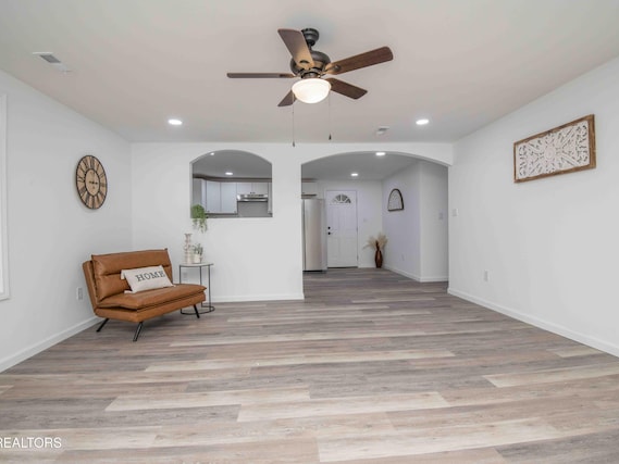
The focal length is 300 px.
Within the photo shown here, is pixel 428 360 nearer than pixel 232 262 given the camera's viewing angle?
Yes

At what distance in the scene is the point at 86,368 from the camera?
7.81 feet

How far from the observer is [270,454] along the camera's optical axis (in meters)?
1.44

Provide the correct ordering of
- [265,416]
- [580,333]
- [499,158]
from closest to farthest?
1. [265,416]
2. [580,333]
3. [499,158]

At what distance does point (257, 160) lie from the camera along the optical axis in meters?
5.80

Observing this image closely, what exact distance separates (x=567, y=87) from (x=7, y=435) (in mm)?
4891

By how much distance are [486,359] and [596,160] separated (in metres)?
1.97

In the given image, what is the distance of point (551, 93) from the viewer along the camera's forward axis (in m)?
2.94

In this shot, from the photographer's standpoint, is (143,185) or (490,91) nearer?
(490,91)

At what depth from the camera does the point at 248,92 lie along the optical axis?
277 centimetres

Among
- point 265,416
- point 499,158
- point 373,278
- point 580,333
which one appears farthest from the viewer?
point 373,278

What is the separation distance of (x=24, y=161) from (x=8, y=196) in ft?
1.19

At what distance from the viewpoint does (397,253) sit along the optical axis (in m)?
7.32

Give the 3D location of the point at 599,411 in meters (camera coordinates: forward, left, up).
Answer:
(1.73, -1.71, -1.05)

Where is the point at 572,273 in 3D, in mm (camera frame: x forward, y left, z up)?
(2786, -2487, -390)

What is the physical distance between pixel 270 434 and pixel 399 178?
6481 mm

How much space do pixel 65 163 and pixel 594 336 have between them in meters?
5.33

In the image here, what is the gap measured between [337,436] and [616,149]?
10.1 ft

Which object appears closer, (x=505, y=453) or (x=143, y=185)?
(x=505, y=453)

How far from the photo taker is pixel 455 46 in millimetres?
2097

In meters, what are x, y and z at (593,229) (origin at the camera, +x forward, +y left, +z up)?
(2.59, -2.50, 0.02)

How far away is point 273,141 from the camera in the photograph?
444 centimetres

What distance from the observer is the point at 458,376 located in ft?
7.10
